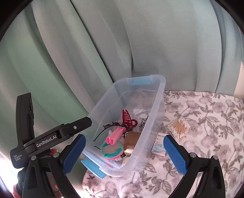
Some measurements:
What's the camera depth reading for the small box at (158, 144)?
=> approximately 27 cm
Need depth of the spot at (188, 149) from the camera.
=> approximately 22 cm
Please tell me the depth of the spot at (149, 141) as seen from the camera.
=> approximately 23 cm
